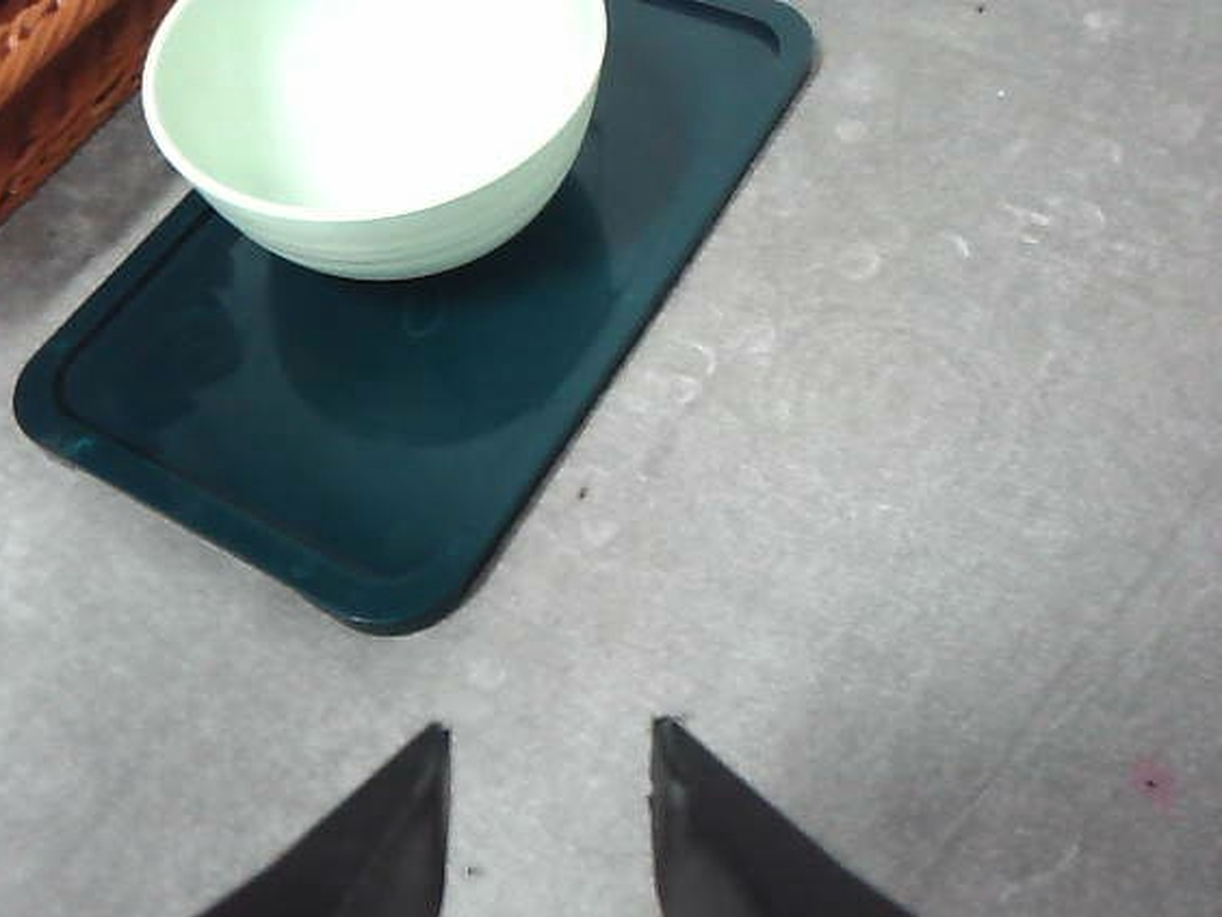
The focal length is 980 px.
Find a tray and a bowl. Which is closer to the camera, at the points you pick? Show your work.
Tray: at (352, 434), depth ≈ 29.3 cm
Bowl: at (378, 139), depth ≈ 33.2 cm
Depths: 29.3 < 33.2
Closer: tray
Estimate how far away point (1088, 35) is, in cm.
34.5
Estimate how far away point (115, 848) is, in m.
0.249
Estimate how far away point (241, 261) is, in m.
0.329
